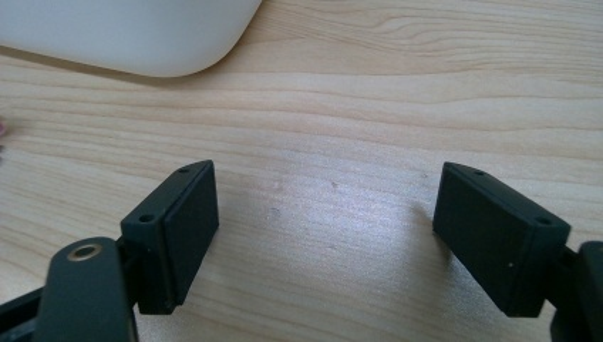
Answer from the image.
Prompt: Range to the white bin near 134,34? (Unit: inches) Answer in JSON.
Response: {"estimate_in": 4.3}

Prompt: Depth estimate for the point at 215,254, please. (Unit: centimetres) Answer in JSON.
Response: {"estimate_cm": 9.8}

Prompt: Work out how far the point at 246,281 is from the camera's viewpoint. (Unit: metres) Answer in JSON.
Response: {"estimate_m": 0.095}

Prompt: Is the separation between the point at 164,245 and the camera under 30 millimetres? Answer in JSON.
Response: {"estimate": false}

